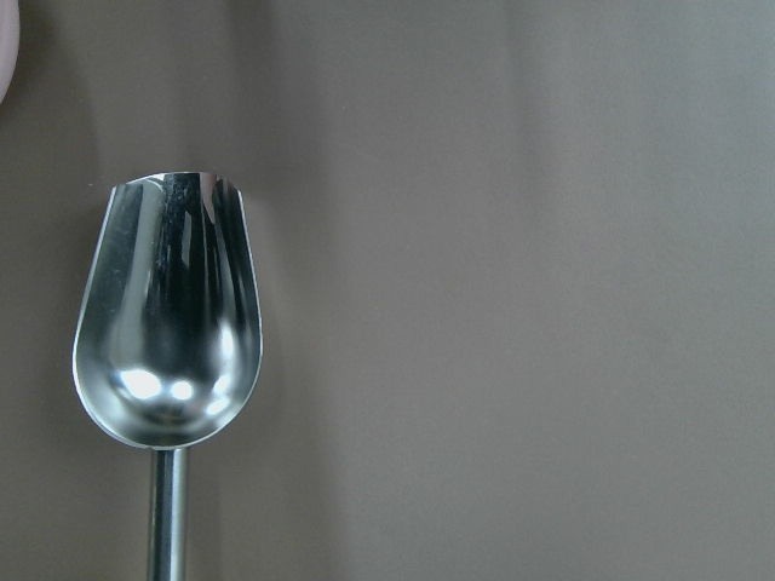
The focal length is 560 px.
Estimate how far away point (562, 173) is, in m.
0.327
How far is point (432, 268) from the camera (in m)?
0.331
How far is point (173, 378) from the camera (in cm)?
29.3
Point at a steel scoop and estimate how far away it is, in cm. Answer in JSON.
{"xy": [171, 328], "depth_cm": 29.7}
